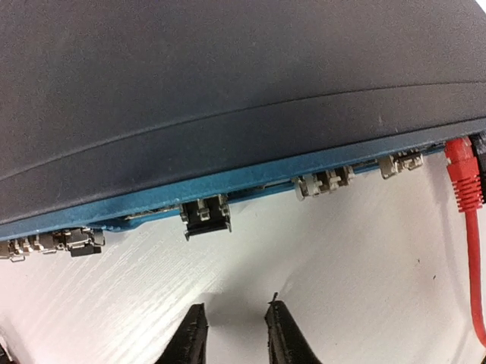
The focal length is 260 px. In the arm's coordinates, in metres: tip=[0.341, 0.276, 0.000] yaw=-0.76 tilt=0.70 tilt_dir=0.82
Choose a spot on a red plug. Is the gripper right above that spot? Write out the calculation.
Red plug: at (463, 171)
Going straight down, the gripper lands at: (235, 312)
Error right in the picture ≈ 0.093 m
Error up in the picture ≈ 0.050 m
Picture right, in the arm's axes = (cos(yaw), sin(yaw)) = (cos(-0.76), sin(-0.76)) = (0.725, -0.689)
Picture up, in the arm's axes = (-sin(yaw), cos(yaw)) = (0.689, 0.725)
Move = error right × picture right + error up × picture up = 0.093 × (0.725, -0.689) + 0.050 × (0.689, 0.725) = (0.102, -0.028) m
Target = tip + move = (0.341, 0.276) + (0.102, -0.028) = (0.443, 0.248) m
Length of the move = √(0.102² + (-0.028)²) = 0.106 m
Lined up (within 0.02 m)? 0.106 ≥ 0.02, so no
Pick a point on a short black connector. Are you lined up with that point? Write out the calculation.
Short black connector: at (206, 216)
Going straight down, the gripper lands at: (235, 312)
Error right in the picture ≈ -0.008 m
Error up in the picture ≈ 0.036 m
Picture right, in the arm's axes = (cos(yaw), sin(yaw)) = (cos(-0.76), sin(-0.76)) = (0.725, -0.689)
Picture up, in the arm's axes = (-sin(yaw), cos(yaw)) = (0.689, 0.725)
Move = error right × picture right + error up × picture up = -0.008 × (0.725, -0.689) + 0.036 × (0.689, 0.725) = (0.019, 0.032) m
Target = tip + move = (0.341, 0.276) + (0.019, 0.032) = (0.360, 0.308) m
Length of the move = √(0.019² + 0.032²) = 0.037 m
Lined up (within 0.02 m)? 0.037 ≥ 0.02, so no
